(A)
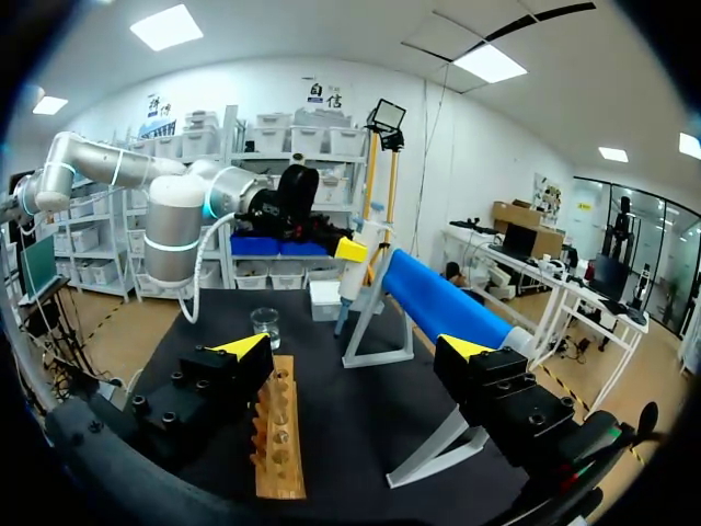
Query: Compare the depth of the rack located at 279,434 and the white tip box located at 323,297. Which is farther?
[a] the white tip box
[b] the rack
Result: [a]
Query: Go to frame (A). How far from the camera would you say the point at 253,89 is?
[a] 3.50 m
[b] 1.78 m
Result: [b]
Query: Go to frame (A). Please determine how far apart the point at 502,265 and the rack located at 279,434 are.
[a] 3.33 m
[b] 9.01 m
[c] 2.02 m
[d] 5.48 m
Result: [a]
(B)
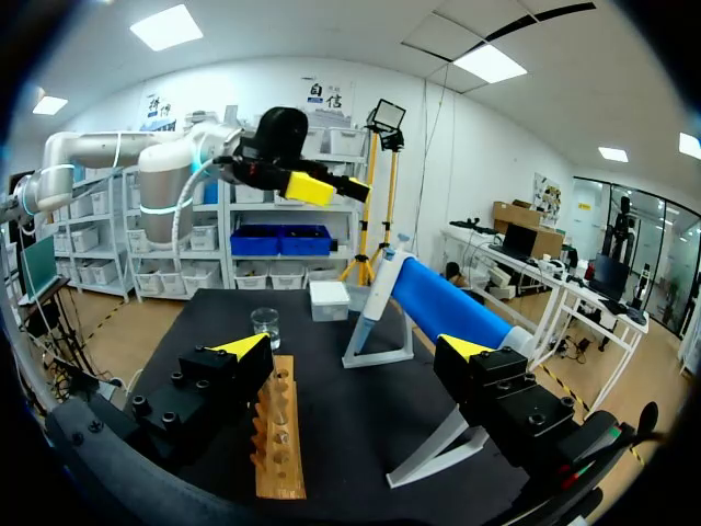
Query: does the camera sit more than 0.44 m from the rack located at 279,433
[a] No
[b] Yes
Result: [a]
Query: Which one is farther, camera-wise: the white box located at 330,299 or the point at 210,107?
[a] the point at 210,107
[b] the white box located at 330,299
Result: [a]
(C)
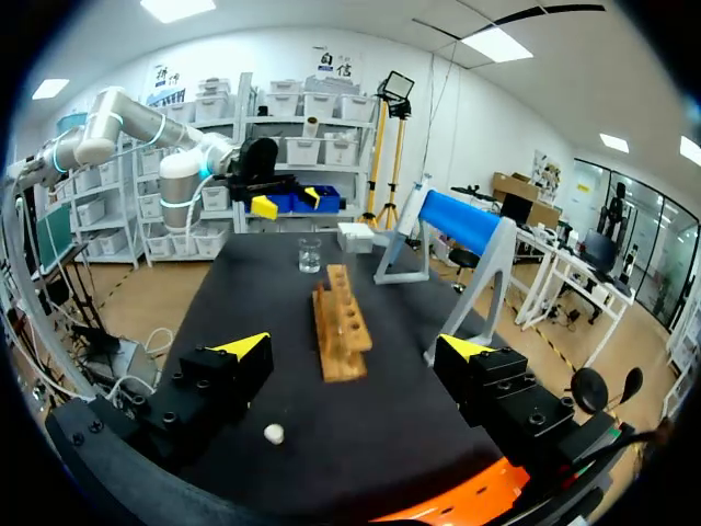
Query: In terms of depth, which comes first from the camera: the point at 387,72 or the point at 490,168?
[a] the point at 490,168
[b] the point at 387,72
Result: [b]
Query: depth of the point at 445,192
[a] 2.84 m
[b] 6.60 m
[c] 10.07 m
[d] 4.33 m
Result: [a]
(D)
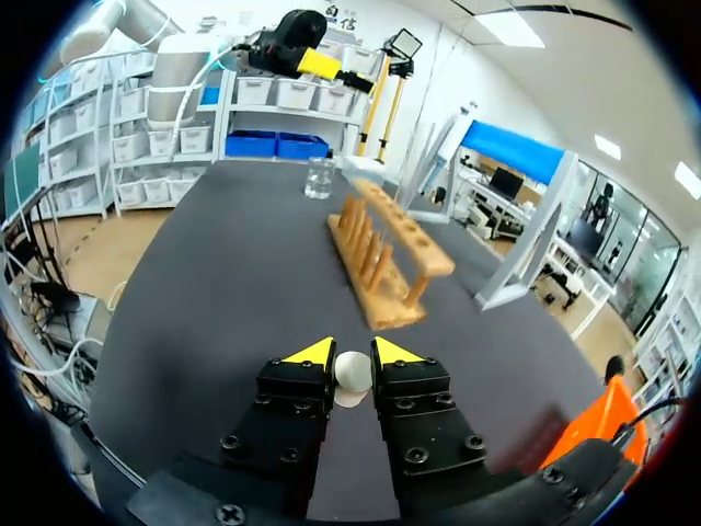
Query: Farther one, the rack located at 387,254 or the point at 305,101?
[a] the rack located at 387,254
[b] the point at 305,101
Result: [b]
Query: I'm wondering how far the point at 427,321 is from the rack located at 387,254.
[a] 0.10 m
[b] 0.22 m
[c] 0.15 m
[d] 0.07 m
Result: [a]
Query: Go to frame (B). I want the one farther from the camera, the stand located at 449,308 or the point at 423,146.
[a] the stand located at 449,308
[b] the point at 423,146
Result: [b]
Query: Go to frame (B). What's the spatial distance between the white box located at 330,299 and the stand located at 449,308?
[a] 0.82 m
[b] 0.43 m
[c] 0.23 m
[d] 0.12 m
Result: [b]
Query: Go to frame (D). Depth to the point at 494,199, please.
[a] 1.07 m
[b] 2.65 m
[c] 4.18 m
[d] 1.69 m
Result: [d]
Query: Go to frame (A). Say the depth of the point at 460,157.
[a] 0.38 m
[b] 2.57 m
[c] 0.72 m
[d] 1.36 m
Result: [b]
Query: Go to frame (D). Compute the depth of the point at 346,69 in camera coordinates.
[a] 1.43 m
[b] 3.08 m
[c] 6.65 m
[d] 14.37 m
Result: [a]
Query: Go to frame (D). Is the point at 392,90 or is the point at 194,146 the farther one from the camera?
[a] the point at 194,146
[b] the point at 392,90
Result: [b]
